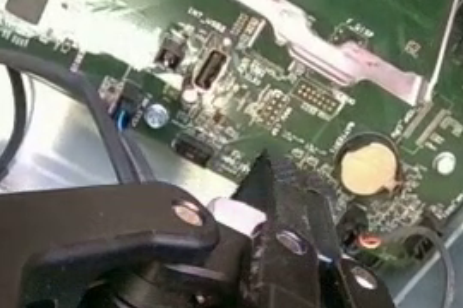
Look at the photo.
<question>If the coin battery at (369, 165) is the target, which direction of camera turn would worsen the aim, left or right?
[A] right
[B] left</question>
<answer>B</answer>
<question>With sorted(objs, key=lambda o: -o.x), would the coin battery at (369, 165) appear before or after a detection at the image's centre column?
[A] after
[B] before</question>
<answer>B</answer>
